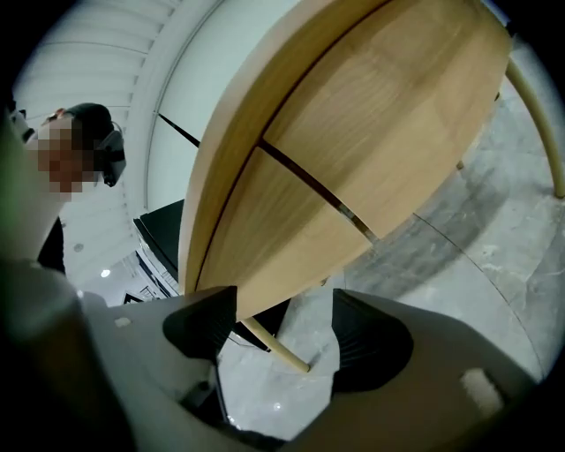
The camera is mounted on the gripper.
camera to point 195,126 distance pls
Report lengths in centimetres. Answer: 93.3 cm
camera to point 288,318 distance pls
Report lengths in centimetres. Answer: 65.3 cm
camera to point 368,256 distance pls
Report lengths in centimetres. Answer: 48.8 cm
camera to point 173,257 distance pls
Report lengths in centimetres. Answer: 55.3 cm
